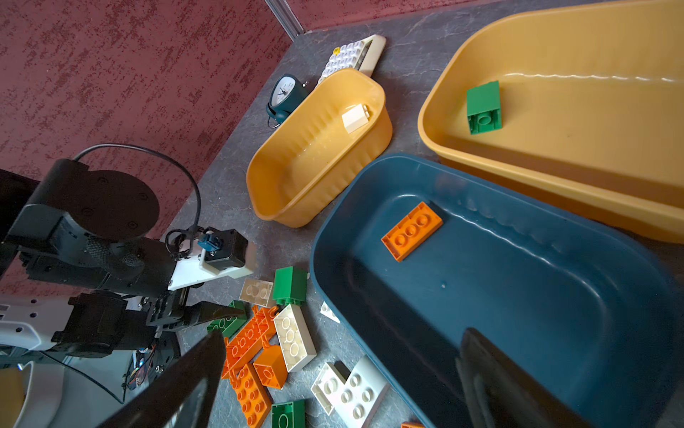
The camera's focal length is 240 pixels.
To tow the white block at (298, 348) over to the orange brick at (419, 225), which way should the robot drag it, right or left?
Answer:
Right.
In a horizontally flipped copy of this photo, which side of the orange brick at (419, 225) would the white block at (298, 348) be on: left or right?
Answer:
Right.
